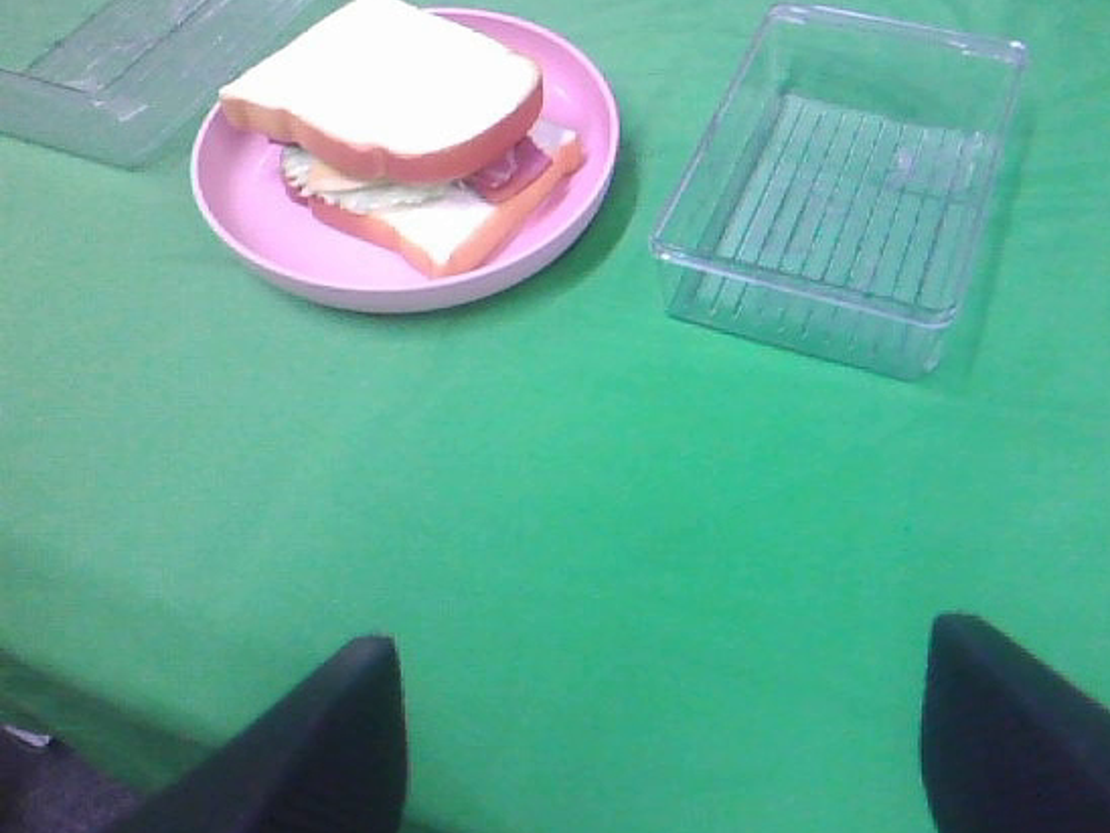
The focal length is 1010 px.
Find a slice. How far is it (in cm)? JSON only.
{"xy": [398, 94], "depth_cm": 46.9}
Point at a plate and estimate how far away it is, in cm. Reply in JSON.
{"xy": [308, 258], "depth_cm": 47.8}
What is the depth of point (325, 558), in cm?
39.8
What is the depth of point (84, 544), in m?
0.403
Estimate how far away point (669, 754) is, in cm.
35.2
